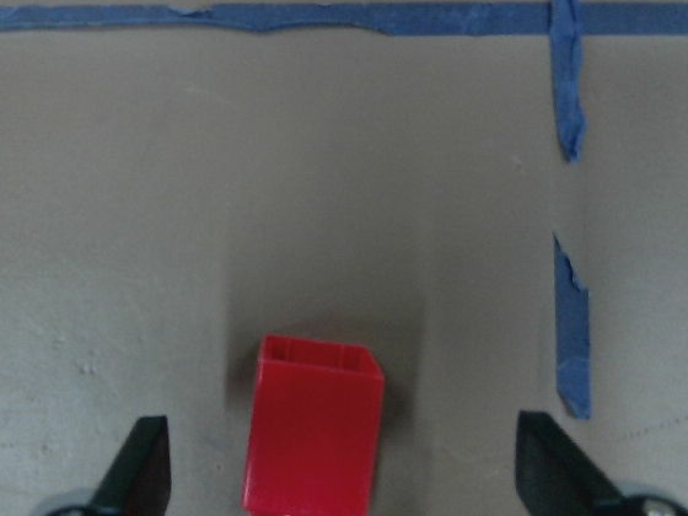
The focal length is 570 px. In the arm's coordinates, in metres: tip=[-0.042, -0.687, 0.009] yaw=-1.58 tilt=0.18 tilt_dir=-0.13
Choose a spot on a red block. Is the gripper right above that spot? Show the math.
Red block: at (315, 437)
Spot straight below the gripper: (339, 426)
Error right in the picture ≈ -0.008 m
Error up in the picture ≈ 0.004 m
Picture right, in the arm's axes = (cos(yaw), sin(yaw)) = (cos(-1.58), sin(-1.58)) = (-0.009, -1.000)
Picture up, in the arm's axes = (-sin(yaw), cos(yaw)) = (1.000, -0.009)
Move = error right × picture right + error up × picture up = -0.008 × (-0.009, -1.000) + 0.004 × (1.000, -0.009) = (0.004, 0.008) m
New position = tip + move = (-0.042, -0.687) + (0.004, 0.008) = (-0.038, -0.679) m
Length of the move = √(0.004² + 0.008²) = 0.009 m
Lined up (within 0.02 m)? 0.009 < 0.02, so yes
